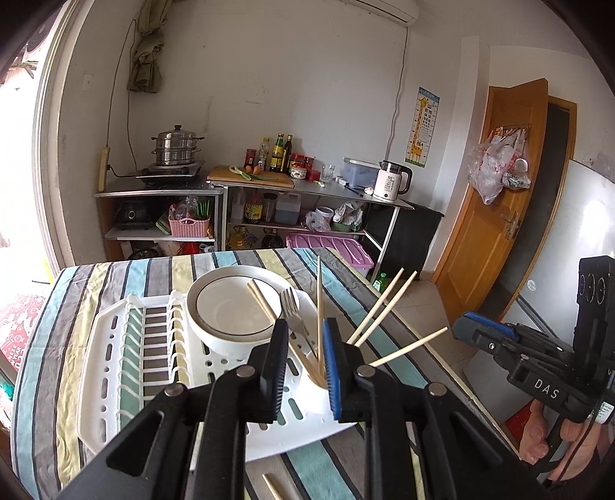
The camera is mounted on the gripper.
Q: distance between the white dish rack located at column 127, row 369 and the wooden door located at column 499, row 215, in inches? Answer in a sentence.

In the real scene, the white dish rack located at column 127, row 369 and the wooden door located at column 499, row 215 are separated by 73.0 in, point to point.

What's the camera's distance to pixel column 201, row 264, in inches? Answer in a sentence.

The z-distance from the camera to pixel column 201, row 264 is 18.9 in.

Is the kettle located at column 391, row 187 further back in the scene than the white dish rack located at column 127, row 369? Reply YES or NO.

YES

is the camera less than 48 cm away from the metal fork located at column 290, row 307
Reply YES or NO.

YES

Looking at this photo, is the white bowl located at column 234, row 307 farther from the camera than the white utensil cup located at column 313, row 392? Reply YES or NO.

YES

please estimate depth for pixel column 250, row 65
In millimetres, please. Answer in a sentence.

The camera is separated from pixel column 250, row 65 by 1075 mm.

